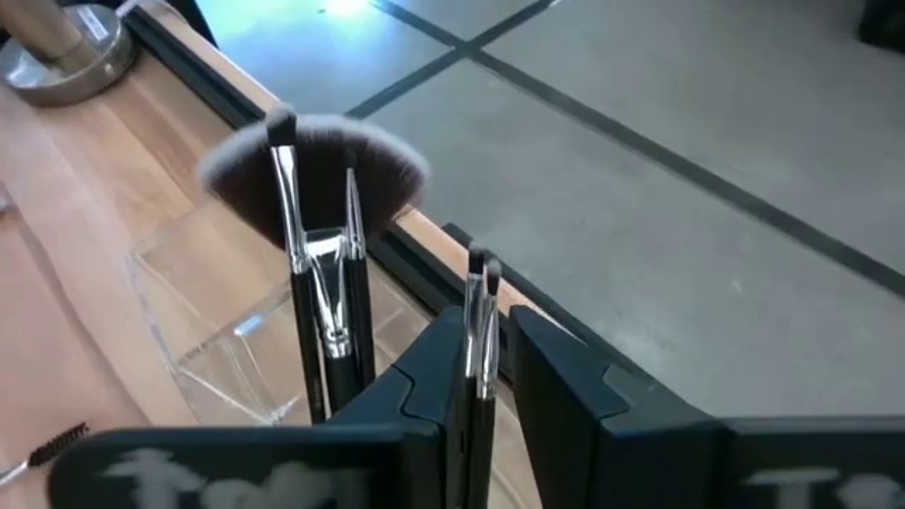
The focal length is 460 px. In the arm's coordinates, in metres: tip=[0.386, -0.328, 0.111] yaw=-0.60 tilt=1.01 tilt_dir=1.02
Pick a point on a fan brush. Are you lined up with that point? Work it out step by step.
Fan brush: at (314, 178)
Where the gripper would land if it went straight down: (493, 448)
Offset right in the image ≈ -0.054 m
Offset up in the image ≈ 0.055 m
Image right, in the arm's axes = (cos(yaw), sin(yaw)) = (cos(-0.60), sin(-0.60)) = (0.825, -0.565)
Image up, in the arm's axes = (-sin(yaw), cos(yaw)) = (0.565, 0.825)
Move = offset right × image right + offset up × image up = -0.054 × (0.825, -0.565) + 0.055 × (0.565, 0.825) = (-0.013, 0.076) m
Goal = tip + move = (0.386, -0.328) + (-0.013, 0.076) = (0.373, -0.252) m
Distance to move = √((-0.013)² + 0.076²) = 0.077 m
Lined up (within 0.02 m)? 0.077 ≥ 0.02, so no
